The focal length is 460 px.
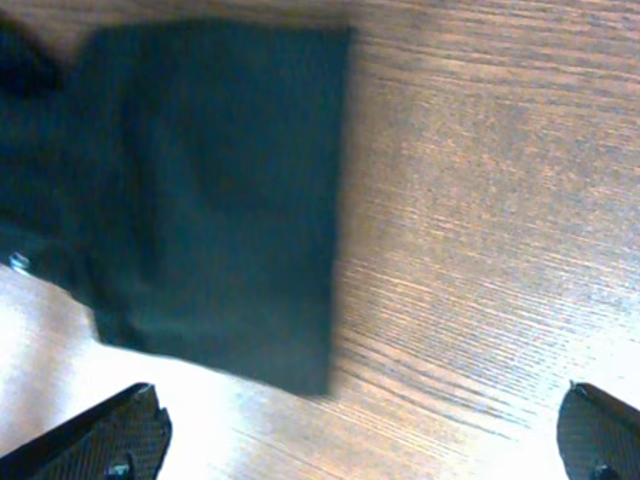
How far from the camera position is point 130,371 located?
35.4cm

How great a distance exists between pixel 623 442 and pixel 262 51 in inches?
9.53

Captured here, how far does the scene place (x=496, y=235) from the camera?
0.219 meters

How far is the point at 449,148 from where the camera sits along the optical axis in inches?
8.69

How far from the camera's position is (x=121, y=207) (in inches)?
12.62

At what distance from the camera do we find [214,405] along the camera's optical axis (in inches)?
12.75

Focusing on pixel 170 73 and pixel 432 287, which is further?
pixel 170 73

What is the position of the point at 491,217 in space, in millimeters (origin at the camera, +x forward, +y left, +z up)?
(218, -83, 11)

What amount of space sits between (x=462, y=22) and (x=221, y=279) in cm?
19.9

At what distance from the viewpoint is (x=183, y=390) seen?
1.097ft

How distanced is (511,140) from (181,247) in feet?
0.679

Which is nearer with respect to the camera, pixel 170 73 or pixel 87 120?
pixel 170 73

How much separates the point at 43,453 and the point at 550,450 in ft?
0.780

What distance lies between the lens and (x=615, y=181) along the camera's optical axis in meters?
0.192

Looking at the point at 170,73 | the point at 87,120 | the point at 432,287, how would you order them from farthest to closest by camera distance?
the point at 87,120 > the point at 170,73 > the point at 432,287

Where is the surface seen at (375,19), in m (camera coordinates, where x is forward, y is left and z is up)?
(0.224, -0.028, 0.108)

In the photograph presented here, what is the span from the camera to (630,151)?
0.187 meters

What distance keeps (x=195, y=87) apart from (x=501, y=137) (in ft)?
0.575

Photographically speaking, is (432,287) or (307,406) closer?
(432,287)

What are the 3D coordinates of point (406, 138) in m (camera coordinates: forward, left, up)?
(0.229, -0.044, 0.051)

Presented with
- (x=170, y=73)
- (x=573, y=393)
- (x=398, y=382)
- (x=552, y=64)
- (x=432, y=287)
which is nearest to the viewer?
(x=573, y=393)

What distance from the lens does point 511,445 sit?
236mm

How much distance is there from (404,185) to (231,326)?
0.146 m
